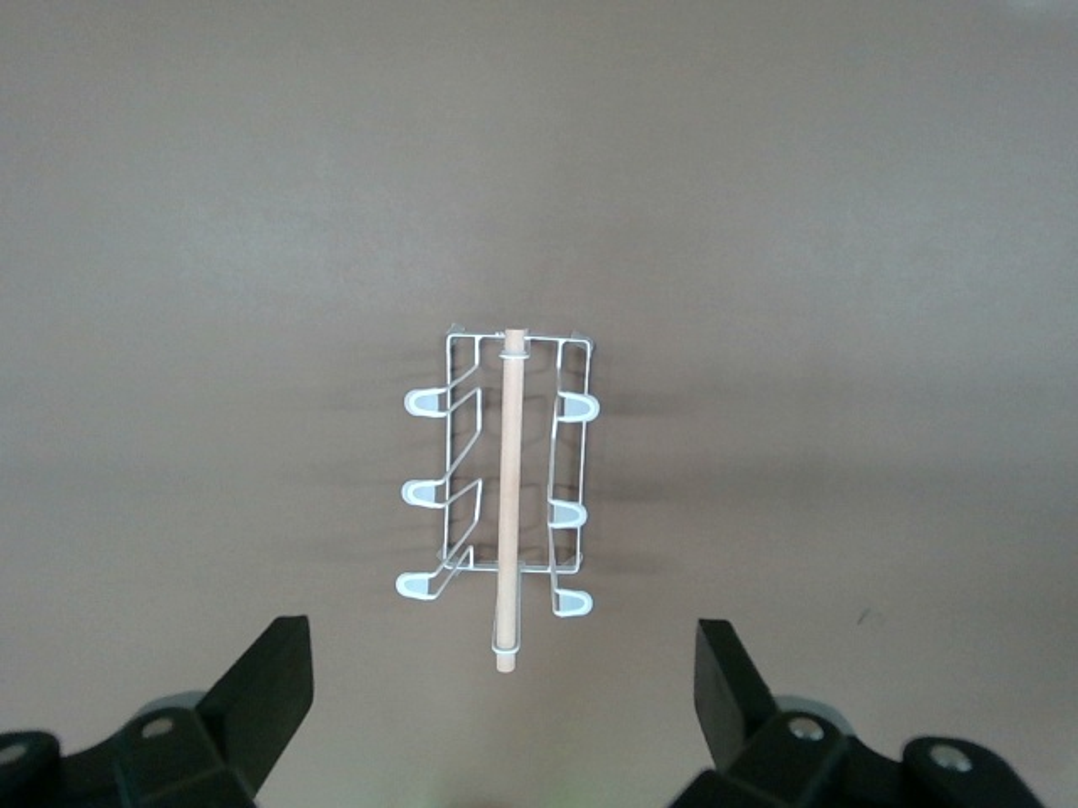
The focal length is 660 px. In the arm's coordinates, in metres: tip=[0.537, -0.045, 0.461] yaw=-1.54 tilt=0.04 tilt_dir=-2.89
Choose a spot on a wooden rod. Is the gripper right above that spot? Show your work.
Wooden rod: at (514, 354)
Spot straight below the gripper: (530, 417)
Error right in the picture ≈ -0.007 m
Error up in the picture ≈ 0.066 m
Picture right, in the arm's axes = (cos(yaw), sin(yaw)) = (cos(-1.54), sin(-1.54)) = (0.031, -1.000)
Picture up, in the arm's axes = (-sin(yaw), cos(yaw)) = (1.000, 0.031)
Move = error right × picture right + error up × picture up = -0.007 × (0.031, -1.000) + 0.066 × (1.000, 0.031) = (0.066, 0.009) m
Goal = tip + move = (0.537, -0.045) + (0.066, 0.009) = (0.603, -0.036) m
Length of the move = √(0.066² + 0.009²) = 0.067 m
Lined up (within 0.02 m)? 0.067 ≥ 0.02, so no
